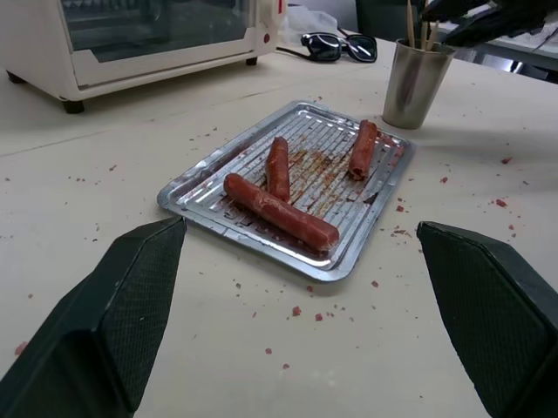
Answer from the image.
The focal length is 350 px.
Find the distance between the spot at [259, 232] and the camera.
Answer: Depth: 23.4 cm.
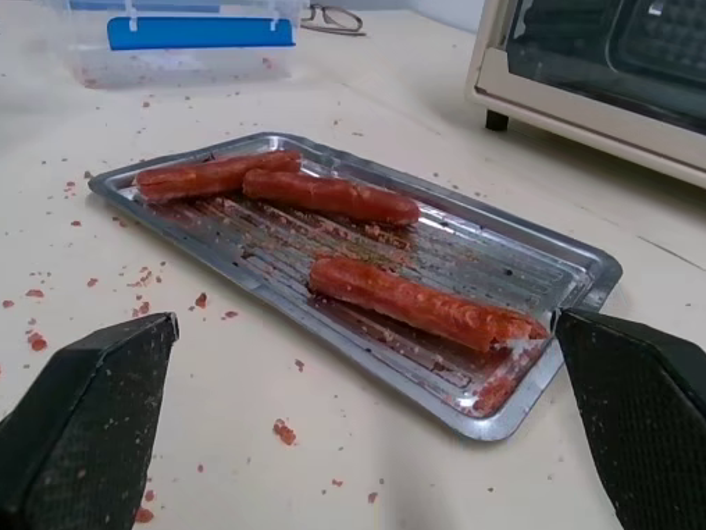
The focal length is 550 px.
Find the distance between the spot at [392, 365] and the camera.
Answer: Depth: 20.2 cm.
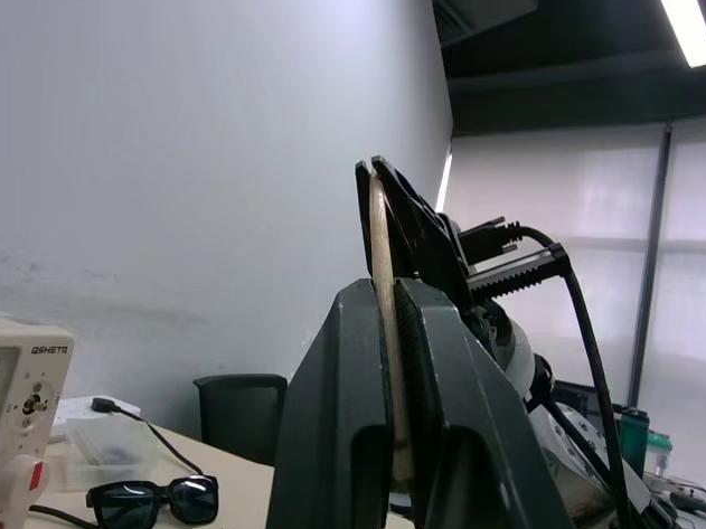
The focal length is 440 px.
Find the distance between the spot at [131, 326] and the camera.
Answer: Depth: 87.4 cm.
